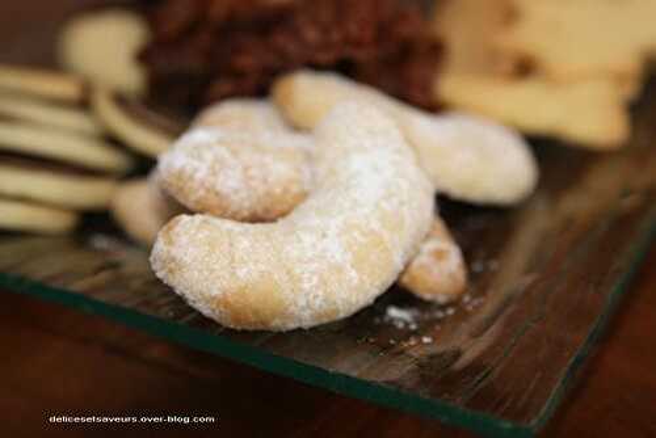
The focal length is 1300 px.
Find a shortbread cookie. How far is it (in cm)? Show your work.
Location: (311, 238)
Edge pixels: (190, 303), (421, 172)
Apparent size = √((421 − 190)² + (303 − 172)²) = 266 px
Real size ≈ 5.1 cm
Depth = focal length × real size / apparent size = 1300 × 5.1 / 266 = 24.9 cm
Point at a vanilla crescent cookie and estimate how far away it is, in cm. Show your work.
Location: (276, 185)
Edge pixels: (181, 138), (465, 277)
Apparent size = √((465 − 181)² + (277 − 138)²) = 316 px
Real size ≈ 6.6 cm
Depth = focal length × real size / apparent size = 1300 × 6.6 / 316 = 27.2 cm
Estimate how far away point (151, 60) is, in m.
0.346
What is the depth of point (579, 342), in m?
0.245
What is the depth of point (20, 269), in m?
0.282
